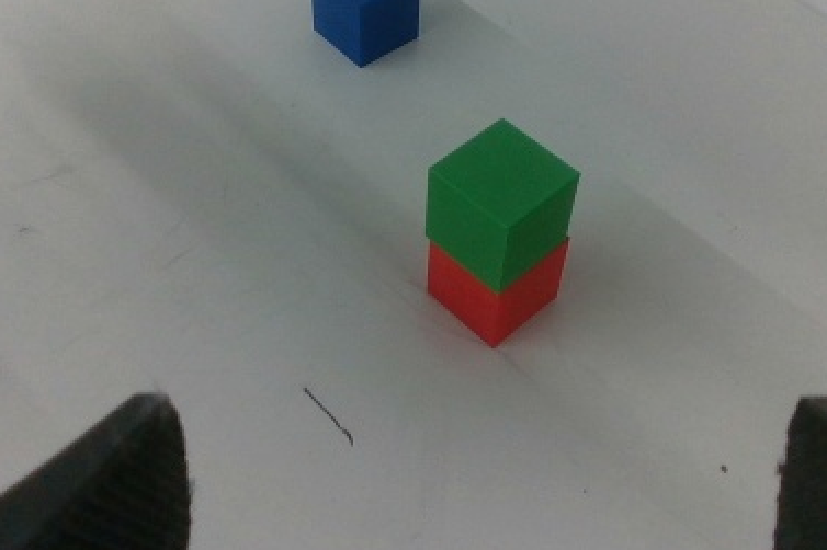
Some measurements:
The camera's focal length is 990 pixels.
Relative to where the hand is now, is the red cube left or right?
Right.
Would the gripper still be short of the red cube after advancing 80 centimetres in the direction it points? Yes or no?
No.
